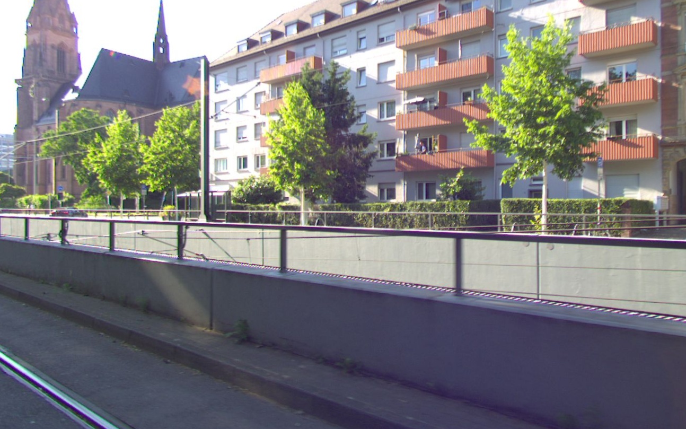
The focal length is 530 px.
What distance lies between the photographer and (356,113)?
4126cm

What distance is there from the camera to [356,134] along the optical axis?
135 feet

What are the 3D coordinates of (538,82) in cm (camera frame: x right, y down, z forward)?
(728, -478, 1908)

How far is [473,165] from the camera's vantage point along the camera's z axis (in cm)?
3255

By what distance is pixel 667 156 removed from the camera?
1009 inches

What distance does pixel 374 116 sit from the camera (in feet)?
131

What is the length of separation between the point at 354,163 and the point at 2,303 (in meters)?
30.2

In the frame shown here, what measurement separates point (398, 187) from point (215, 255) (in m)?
20.1

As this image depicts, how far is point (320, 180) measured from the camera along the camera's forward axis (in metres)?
30.4

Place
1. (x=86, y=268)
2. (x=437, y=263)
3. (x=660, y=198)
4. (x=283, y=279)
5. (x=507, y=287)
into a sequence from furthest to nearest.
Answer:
(x=660, y=198)
(x=283, y=279)
(x=437, y=263)
(x=507, y=287)
(x=86, y=268)

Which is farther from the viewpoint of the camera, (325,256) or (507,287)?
(325,256)

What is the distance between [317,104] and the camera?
3617 cm

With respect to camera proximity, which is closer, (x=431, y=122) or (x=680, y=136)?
(x=680, y=136)

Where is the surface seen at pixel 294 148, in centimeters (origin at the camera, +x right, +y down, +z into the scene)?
(-268, -363, 3004)

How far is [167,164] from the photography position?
41655 millimetres

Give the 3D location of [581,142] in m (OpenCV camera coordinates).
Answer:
(8.68, -2.52, 18.52)

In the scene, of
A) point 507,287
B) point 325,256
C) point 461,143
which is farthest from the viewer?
point 461,143

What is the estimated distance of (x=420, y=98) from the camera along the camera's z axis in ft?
121

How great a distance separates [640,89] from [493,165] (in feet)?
31.0

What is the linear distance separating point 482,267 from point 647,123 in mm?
19703

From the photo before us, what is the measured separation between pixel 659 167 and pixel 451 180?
12.7m

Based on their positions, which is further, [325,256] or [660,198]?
[660,198]

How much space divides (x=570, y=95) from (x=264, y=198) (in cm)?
2747
